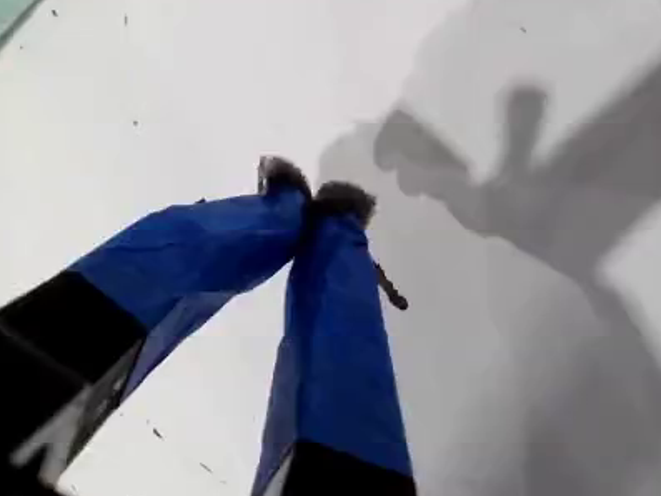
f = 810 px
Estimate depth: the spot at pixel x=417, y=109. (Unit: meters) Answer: Roughly 0.163 meters.
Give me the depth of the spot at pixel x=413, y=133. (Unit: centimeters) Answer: It's 16.4 centimeters away.
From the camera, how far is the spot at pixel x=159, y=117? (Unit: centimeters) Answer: Somewhere near 21.4 centimeters.
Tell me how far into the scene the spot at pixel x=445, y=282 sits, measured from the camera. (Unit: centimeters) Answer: 16.5 centimeters from the camera.
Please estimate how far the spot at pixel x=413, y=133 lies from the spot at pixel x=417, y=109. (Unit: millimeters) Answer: They're about 5 millimeters apart.
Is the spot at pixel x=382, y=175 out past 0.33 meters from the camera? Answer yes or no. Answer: no
